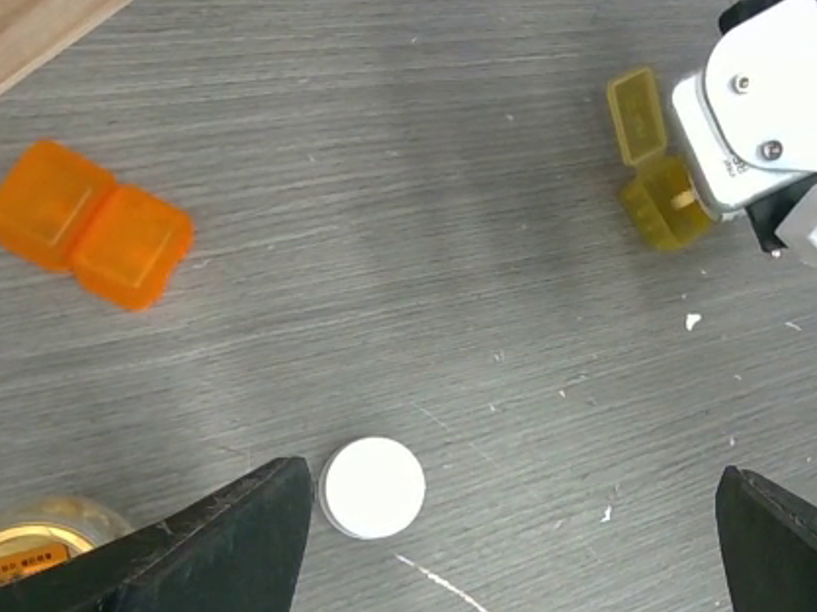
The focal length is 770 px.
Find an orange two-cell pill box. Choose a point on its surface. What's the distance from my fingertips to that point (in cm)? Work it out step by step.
Where the fingertips would meet: at (510, 477), depth ≈ 14.9 cm
Orange two-cell pill box: at (88, 231), depth ≈ 25.7 cm
Forward = object depth - fingertip depth = 25.7 - 14.9 = 10.8 cm
Right of the fingertips ≈ -14.5 cm
Down from the fingertips ≈ -7.1 cm
Total distance = sqrt(forward^2 + right^2 + down^2) = sqrt(10.8^2 + (-14.5)^2 + (-7.1)^2) = 19.4 cm
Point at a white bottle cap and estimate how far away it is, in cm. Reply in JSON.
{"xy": [372, 487], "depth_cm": 29.4}
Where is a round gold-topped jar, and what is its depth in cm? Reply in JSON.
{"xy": [16, 554], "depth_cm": 17.9}
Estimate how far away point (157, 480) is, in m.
0.275
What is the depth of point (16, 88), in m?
0.275
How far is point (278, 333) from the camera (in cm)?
30.0
